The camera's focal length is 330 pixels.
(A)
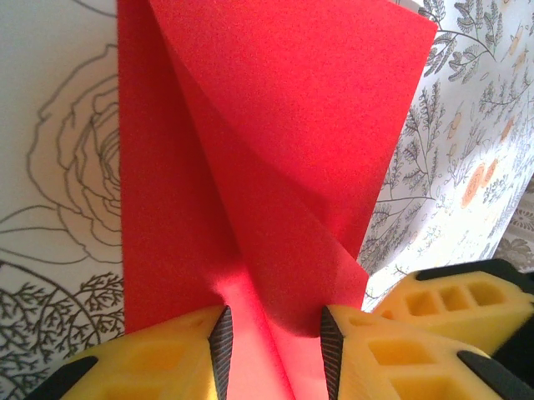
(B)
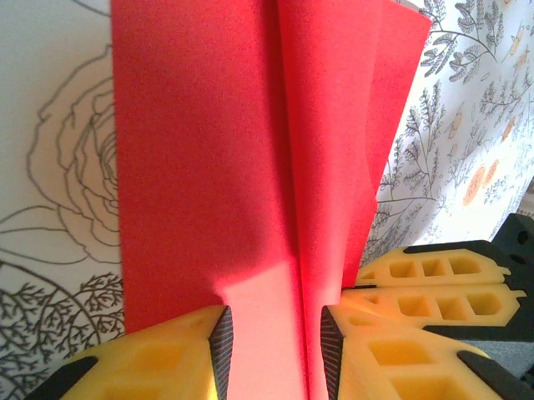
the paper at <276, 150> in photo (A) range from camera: 81 millimeters
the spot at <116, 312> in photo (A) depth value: 68 millimeters
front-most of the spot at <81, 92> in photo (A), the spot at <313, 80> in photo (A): The spot at <81, 92> in photo (A)
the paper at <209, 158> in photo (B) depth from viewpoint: 70 millimeters
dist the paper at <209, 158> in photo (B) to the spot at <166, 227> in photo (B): 17 millimeters
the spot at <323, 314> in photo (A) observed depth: 89 millimeters
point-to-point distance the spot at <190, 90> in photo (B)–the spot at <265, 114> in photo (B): 21 millimeters
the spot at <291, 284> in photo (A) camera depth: 98 millimeters
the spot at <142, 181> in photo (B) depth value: 61 millimeters
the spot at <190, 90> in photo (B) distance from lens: 61 millimeters
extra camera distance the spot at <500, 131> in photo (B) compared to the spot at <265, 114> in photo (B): 164 millimeters
